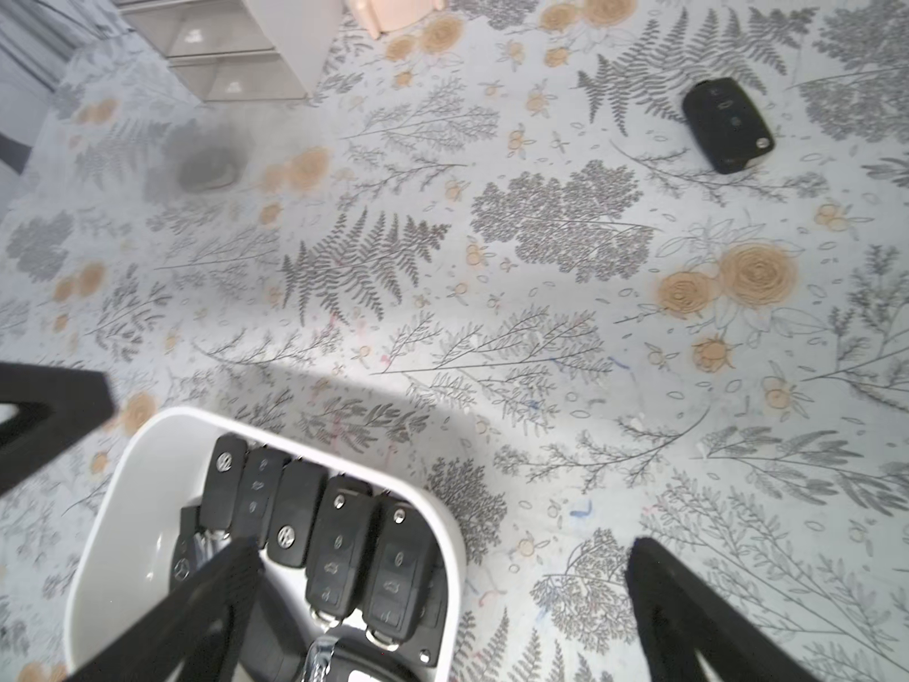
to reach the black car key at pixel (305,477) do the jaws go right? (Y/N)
N
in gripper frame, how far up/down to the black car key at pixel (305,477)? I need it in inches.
down 4.4 in
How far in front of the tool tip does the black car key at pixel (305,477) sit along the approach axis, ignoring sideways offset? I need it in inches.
5.5 in
